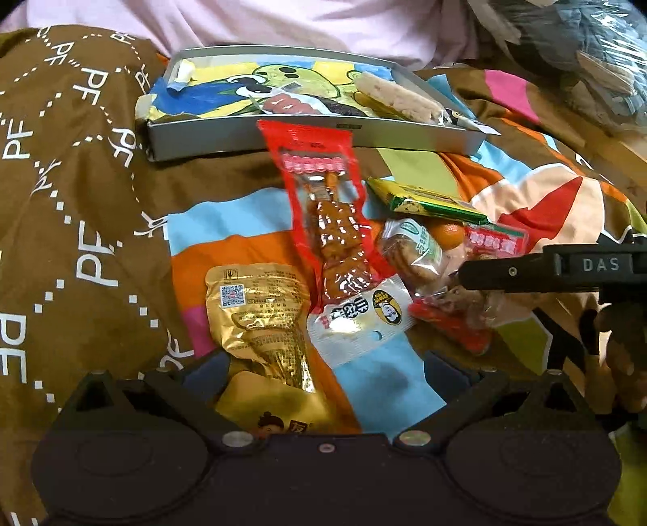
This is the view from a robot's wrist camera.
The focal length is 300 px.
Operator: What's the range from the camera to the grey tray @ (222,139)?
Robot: about 21.2cm
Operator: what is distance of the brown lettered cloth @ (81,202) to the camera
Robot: about 12.1cm
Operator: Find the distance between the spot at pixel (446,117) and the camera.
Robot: about 26.2cm
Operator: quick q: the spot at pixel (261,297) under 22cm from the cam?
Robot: yes
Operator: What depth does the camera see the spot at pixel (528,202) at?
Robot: about 29.6cm
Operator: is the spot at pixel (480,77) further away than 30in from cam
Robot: no
